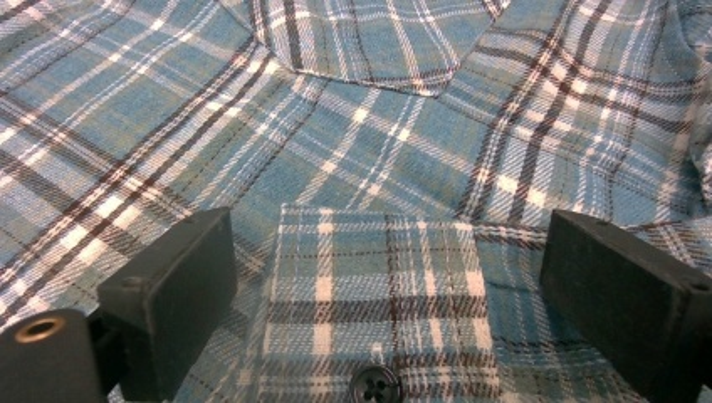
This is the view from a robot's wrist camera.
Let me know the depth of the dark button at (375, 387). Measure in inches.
In this image, the depth of the dark button at (375, 387) is roughly 2.3 in.
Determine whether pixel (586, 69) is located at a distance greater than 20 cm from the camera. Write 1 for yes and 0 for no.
0
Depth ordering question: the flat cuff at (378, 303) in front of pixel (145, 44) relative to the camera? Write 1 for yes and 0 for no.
1
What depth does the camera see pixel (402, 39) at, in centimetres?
Pixel (402, 39) lies at roughly 10.4 cm from the camera.
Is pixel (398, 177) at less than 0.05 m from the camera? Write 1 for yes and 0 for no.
0
